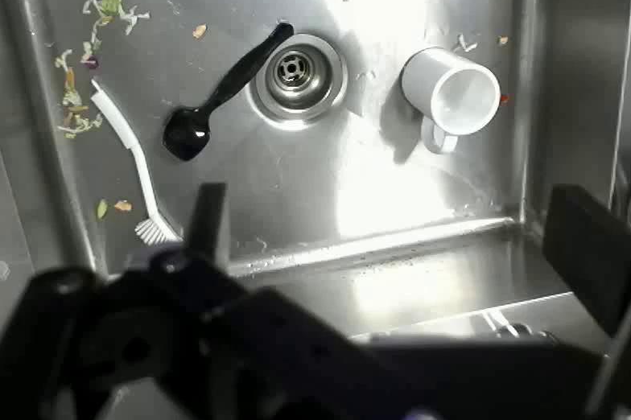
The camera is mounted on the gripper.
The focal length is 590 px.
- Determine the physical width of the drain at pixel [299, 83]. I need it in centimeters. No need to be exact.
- Looks like 12 centimeters.
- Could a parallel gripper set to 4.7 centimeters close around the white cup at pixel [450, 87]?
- No
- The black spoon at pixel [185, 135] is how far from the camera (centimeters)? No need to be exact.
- Looks like 72 centimeters.
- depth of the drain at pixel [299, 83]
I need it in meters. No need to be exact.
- Roughly 0.76 meters from the viewpoint.
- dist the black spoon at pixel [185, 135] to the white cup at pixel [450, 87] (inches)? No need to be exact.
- Roughly 13 inches in a straight line.
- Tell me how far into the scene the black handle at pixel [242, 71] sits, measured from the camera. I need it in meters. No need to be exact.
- I'd say 0.73 meters.
